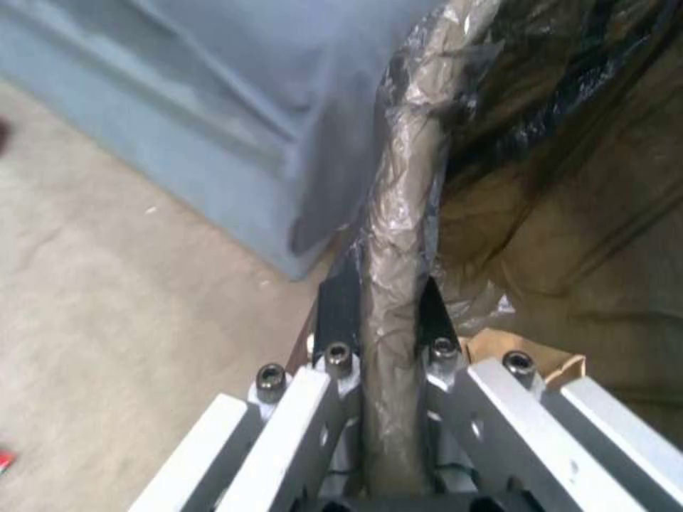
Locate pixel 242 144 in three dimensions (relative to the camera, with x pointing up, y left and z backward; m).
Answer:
(0.108, 0.121, -0.433)

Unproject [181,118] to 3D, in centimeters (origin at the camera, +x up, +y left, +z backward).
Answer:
(14.0, 21.0, -45.5)

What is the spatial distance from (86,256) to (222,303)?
0.736 ft

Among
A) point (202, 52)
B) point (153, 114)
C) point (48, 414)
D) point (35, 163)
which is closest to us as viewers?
point (202, 52)

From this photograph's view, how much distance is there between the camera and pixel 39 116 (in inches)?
27.03

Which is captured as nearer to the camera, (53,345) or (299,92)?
(299,92)

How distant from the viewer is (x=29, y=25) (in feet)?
1.885

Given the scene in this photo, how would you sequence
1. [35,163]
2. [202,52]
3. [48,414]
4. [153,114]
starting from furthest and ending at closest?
[35,163] → [153,114] → [48,414] → [202,52]

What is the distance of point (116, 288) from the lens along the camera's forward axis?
507 millimetres

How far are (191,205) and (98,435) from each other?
0.303 m

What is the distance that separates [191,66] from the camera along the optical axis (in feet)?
1.147

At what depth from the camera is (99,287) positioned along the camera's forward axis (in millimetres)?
505

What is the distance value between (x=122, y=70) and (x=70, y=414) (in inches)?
13.05

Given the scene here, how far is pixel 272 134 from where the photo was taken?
0.384 m

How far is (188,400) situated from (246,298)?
0.440ft

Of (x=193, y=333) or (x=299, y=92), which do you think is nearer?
(x=299, y=92)

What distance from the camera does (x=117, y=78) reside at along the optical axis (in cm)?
48.9

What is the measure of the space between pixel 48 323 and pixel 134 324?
4.41 inches

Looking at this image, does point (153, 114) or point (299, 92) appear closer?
point (299, 92)

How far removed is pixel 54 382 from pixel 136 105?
0.301 m

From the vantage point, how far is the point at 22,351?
1.462ft

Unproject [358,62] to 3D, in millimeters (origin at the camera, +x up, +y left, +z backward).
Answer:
(140, -18, -325)

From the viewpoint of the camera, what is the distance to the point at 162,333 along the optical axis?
47.9 cm
